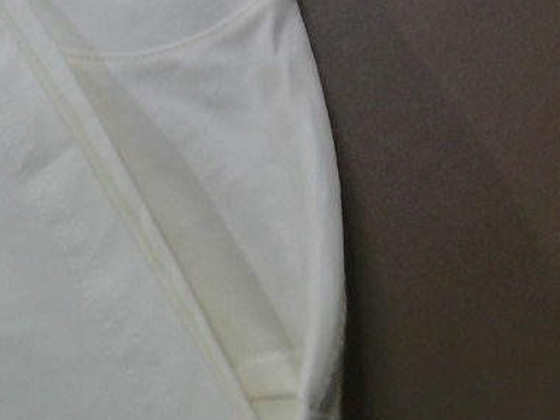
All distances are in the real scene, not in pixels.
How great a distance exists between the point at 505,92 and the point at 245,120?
0.077 meters

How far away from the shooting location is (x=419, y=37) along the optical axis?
0.667 ft

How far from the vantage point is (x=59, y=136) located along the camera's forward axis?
8.26 inches

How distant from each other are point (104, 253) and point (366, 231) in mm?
80

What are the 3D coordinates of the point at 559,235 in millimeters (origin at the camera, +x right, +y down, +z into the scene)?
(79, 7, 196)

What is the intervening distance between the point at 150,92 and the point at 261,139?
3.9 centimetres

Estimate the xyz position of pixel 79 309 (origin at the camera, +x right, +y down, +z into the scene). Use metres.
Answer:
(-0.061, 0.030, 0.206)

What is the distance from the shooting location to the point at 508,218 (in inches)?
7.79

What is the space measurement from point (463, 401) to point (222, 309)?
0.236 feet

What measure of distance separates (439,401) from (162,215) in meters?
0.096

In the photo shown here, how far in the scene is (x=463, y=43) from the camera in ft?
0.663

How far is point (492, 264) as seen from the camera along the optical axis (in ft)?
0.648

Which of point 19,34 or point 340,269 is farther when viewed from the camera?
point 19,34

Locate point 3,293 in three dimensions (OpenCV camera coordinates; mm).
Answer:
(-86, 26, 209)

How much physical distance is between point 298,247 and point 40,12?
0.114 metres

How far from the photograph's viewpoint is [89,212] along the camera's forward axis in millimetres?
207

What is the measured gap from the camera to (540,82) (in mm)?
200

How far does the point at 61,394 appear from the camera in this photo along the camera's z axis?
204 mm

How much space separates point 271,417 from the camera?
0.185 meters
